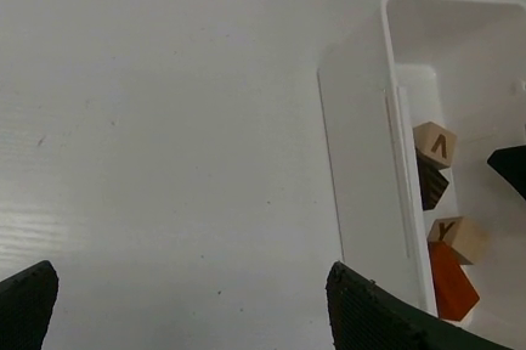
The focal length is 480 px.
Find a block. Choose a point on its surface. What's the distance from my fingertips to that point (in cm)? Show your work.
Where the fingertips would meet: pixel (188, 269), depth ~ 14.9 cm
Block: pixel (459, 232), depth ~ 38.2 cm
Forward = object depth - fingertip depth = 38.2 - 14.9 = 23.3 cm
Right of the fingertips ~ 20.9 cm
Down from the fingertips ~ -0.3 cm
Straight-line distance = sqrt(forward**2 + right**2 + down**2) = sqrt(23.3**2 + 20.9**2 + (-0.3)**2) = 31.3 cm
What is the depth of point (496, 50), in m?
0.379
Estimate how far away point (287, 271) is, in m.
0.367
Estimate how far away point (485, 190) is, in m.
0.400
